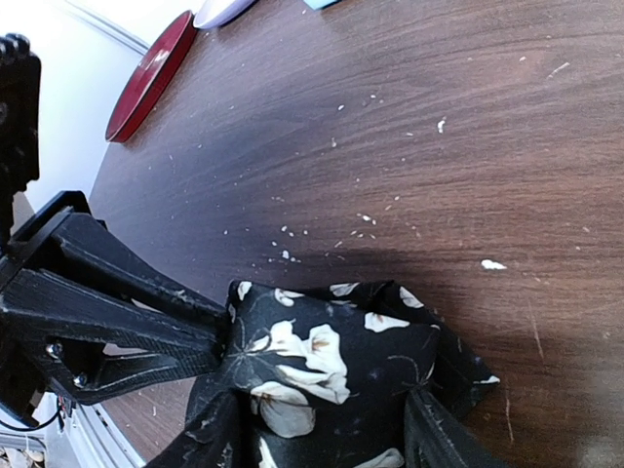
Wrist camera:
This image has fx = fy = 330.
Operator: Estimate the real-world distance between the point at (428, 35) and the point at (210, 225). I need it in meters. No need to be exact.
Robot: 0.19 meters
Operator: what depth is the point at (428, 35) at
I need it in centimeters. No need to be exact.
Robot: 16 centimeters
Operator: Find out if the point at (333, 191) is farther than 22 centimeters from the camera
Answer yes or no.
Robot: no
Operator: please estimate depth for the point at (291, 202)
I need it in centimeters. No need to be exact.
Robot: 19 centimeters
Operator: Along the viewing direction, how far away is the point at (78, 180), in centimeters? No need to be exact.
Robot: 60 centimeters
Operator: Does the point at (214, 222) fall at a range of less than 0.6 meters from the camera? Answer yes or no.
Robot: yes
